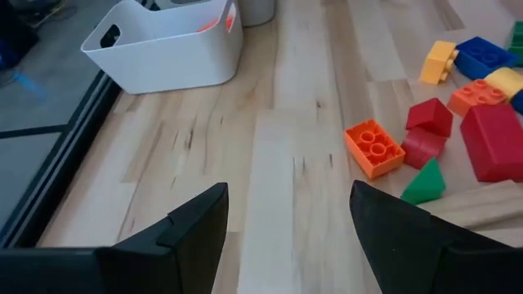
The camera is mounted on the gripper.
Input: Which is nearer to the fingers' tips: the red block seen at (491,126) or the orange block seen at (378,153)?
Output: It would be the orange block.
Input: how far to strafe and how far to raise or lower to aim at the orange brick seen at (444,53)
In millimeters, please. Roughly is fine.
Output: Move 175 millimetres to the right and 56 millimetres up to align with the orange brick seen at (444,53).
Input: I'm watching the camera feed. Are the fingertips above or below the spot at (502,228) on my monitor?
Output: The fingertips appear above the spot at (502,228) in the frame.
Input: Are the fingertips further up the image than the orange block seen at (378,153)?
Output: No.
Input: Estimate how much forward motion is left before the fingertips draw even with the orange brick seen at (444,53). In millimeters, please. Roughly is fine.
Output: About 191 millimetres along the axis.
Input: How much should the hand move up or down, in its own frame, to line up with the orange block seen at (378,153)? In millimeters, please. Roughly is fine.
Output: The gripper's vertical error to the orange block seen at (378,153), expressed in its own frame, is 30 millimetres down.
